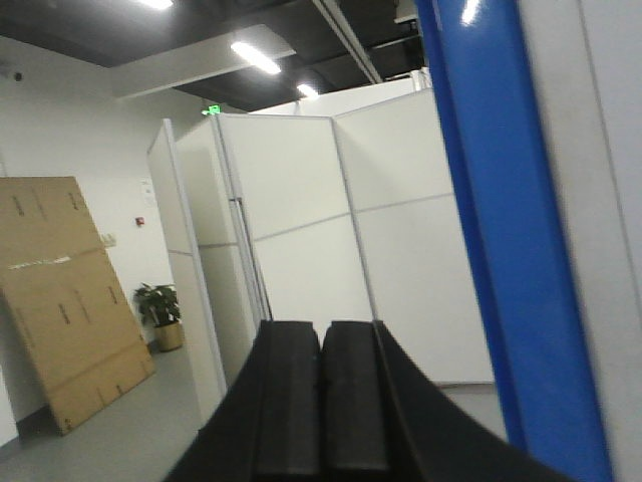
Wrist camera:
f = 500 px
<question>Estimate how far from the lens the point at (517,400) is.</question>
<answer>374 millimetres</answer>
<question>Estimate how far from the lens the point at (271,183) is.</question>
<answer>2377 millimetres</answer>
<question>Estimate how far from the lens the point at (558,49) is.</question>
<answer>328 millimetres</answer>
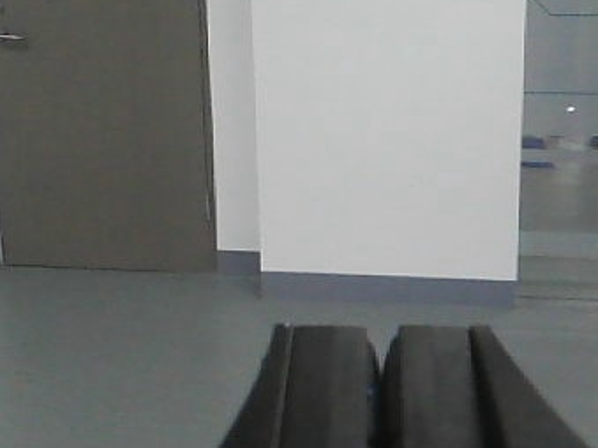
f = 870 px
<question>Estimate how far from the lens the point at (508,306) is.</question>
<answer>3181 millimetres</answer>
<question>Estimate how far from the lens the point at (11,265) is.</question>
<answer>3843 millimetres</answer>
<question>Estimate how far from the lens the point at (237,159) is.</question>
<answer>3494 millimetres</answer>
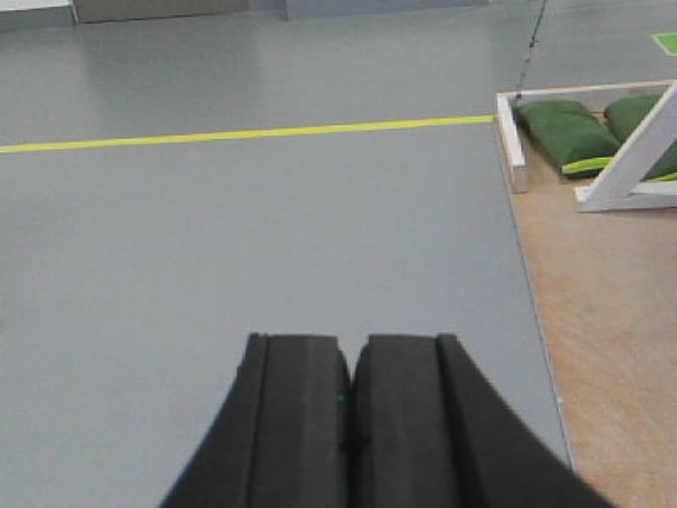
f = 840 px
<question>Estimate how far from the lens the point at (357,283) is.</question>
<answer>1835 millimetres</answer>
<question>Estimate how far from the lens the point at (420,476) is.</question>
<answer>95 millimetres</answer>
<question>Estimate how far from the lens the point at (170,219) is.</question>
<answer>2212 millimetres</answer>
